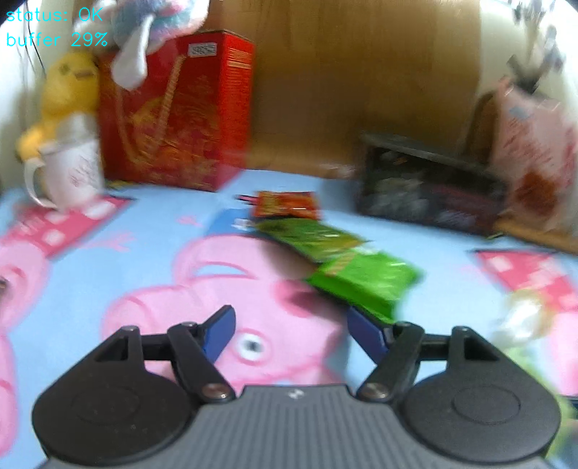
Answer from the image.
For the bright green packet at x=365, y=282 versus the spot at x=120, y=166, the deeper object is the spot at x=120, y=166.
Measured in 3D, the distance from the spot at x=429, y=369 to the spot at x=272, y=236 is 18cm.
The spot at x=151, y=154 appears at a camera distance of 32cm.
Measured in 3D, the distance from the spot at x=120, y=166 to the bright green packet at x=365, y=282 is 38cm.
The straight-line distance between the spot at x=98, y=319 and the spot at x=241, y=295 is 11cm.
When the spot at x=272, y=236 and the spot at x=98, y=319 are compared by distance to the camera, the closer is the spot at x=98, y=319.
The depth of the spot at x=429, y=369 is 14cm.
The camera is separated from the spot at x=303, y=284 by 20cm.
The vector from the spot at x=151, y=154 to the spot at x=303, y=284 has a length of 28cm.
